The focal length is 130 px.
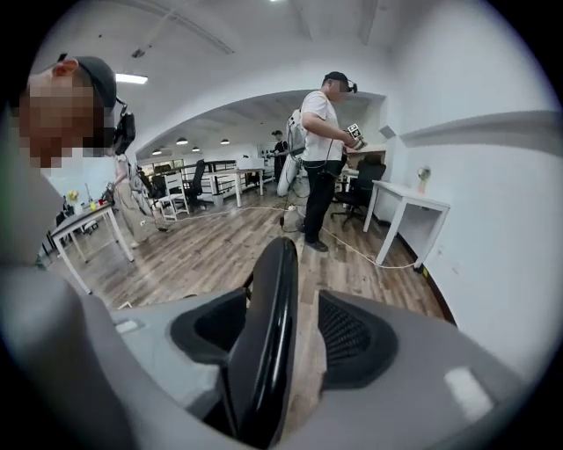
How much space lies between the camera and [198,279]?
1.056 meters

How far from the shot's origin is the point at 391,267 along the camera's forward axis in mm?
1144

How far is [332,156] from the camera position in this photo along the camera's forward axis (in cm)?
104.3

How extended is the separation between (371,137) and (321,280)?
12.972 ft

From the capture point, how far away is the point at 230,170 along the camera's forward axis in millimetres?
2944

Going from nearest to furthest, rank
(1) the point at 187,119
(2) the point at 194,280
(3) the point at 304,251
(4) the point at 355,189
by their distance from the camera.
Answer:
(2) the point at 194,280 → (3) the point at 304,251 → (4) the point at 355,189 → (1) the point at 187,119

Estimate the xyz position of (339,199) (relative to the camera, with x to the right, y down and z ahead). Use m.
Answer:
(0.918, -0.419, 2.034)

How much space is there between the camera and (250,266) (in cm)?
124.5

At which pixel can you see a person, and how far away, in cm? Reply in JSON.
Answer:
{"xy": [326, 150], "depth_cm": 102.9}

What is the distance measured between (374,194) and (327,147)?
112.5 cm

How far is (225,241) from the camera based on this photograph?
164.9cm

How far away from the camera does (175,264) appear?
1193 millimetres

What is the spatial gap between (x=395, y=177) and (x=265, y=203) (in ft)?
8.691

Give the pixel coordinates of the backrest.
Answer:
(273, 300)

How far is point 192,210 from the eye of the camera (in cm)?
273.3

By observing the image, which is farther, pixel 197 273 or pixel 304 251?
pixel 304 251

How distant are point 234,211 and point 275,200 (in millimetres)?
1121

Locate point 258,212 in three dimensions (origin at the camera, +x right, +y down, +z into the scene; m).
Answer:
(-0.475, -0.250, 2.584)

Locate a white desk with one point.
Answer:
[409, 207]
